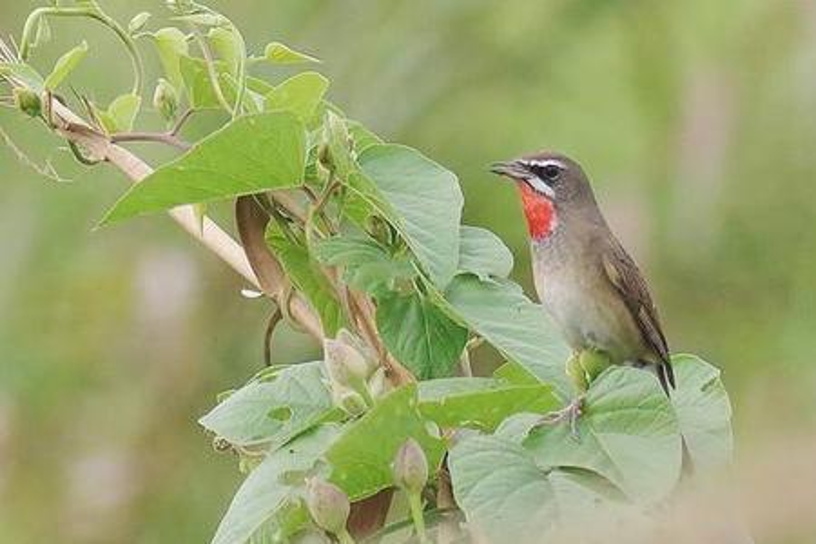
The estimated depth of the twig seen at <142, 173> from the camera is 135cm.
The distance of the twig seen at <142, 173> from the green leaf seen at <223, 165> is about 8cm.
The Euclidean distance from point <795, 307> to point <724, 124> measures 13cm.
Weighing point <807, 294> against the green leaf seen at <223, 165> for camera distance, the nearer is the green leaf seen at <223, 165>.
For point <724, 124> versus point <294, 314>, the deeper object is point <724, 124>.
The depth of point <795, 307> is 182cm.
